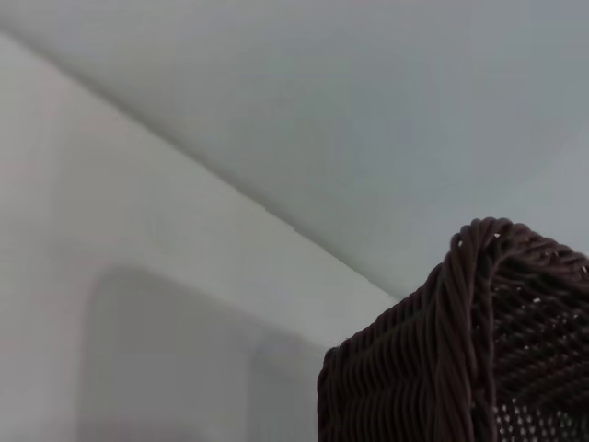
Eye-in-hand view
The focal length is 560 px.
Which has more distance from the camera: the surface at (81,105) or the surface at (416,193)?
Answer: the surface at (416,193)
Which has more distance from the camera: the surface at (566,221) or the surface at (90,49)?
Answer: the surface at (566,221)
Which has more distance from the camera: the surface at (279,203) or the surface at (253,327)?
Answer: the surface at (279,203)
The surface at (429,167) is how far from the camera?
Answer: 19.3 inches
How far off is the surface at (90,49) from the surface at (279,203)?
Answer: 8.2 inches
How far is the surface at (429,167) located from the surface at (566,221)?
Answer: 7.1 inches
